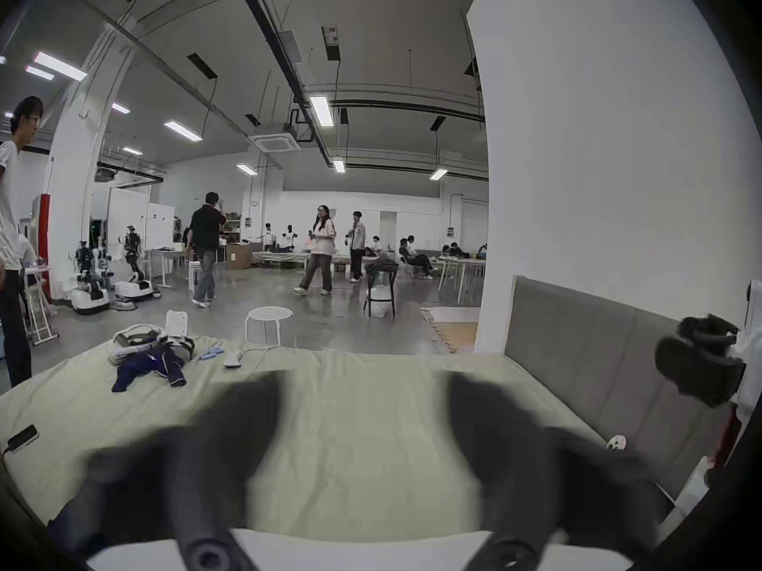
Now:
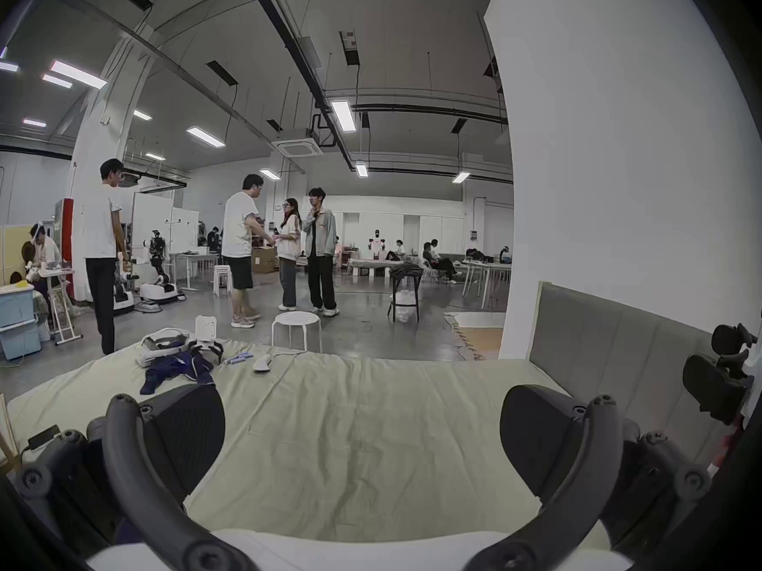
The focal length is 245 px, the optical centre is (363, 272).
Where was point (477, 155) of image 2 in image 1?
[455, 152]
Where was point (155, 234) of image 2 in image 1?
[130, 230]
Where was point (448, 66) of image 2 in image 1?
[429, 64]
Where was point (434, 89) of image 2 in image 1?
[414, 86]
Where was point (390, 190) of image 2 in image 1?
[367, 186]
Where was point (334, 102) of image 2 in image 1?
[312, 97]
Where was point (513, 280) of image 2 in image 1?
[487, 275]
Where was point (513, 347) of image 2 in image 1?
[488, 341]
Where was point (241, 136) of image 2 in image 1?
[218, 130]
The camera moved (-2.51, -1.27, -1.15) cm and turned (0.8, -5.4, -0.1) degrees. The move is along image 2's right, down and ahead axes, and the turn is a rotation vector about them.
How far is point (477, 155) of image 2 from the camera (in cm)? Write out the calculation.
Same point in image 1: (455, 152)
Lens distortion: too large to triangulate
Estimated depth ≈ 896.9 cm
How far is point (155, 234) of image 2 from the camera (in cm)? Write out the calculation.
Same point in image 1: (130, 230)
Lens distortion: too large to triangulate
Estimated depth ≈ 305.7 cm
